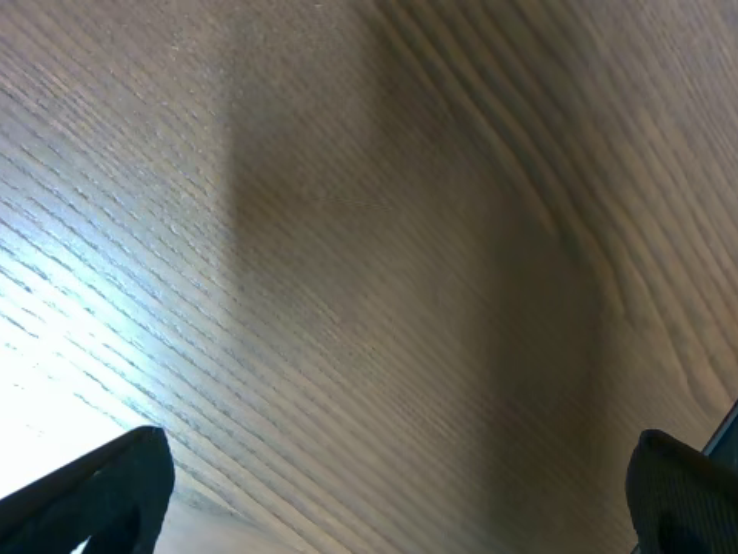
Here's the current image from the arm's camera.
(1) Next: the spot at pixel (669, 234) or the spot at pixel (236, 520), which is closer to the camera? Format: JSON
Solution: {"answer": "spot at pixel (236, 520)"}
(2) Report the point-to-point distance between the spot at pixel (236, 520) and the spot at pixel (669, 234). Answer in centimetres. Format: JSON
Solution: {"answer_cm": 25.0}
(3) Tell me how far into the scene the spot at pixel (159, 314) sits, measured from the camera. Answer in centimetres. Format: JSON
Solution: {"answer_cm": 18.8}
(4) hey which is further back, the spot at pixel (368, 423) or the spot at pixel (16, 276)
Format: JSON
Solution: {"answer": "spot at pixel (368, 423)"}
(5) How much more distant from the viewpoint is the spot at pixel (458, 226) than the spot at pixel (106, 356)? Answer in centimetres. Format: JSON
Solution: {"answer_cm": 3.1}
